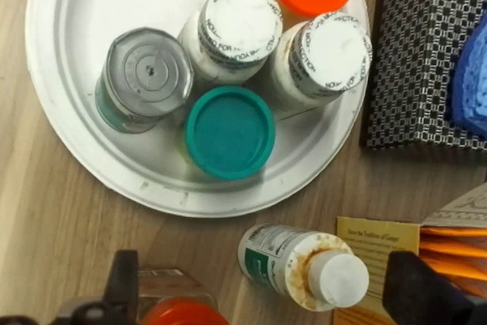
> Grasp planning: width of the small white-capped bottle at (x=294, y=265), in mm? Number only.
37
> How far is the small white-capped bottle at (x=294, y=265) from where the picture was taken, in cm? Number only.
23.7
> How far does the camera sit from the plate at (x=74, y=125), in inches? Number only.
10.6
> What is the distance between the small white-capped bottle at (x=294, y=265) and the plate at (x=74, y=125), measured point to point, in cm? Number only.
14.6
